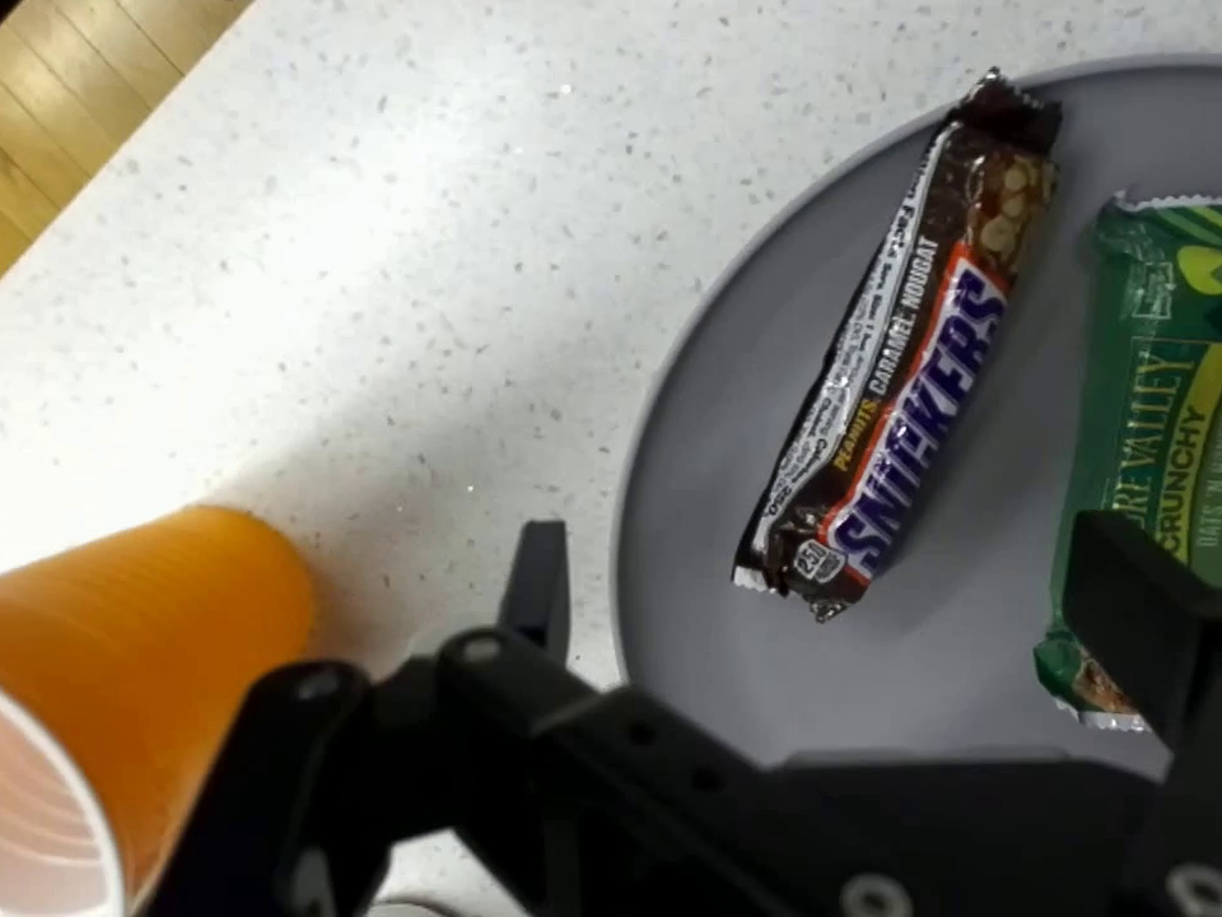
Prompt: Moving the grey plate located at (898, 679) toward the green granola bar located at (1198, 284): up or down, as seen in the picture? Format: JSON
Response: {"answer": "up"}

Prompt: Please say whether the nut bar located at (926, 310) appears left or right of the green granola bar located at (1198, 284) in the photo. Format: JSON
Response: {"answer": "left"}

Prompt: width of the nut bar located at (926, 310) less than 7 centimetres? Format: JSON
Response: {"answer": true}

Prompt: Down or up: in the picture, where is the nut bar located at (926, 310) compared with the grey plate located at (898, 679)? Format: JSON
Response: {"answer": "up"}

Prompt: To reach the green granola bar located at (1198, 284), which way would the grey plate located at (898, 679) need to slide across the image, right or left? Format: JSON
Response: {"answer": "right"}

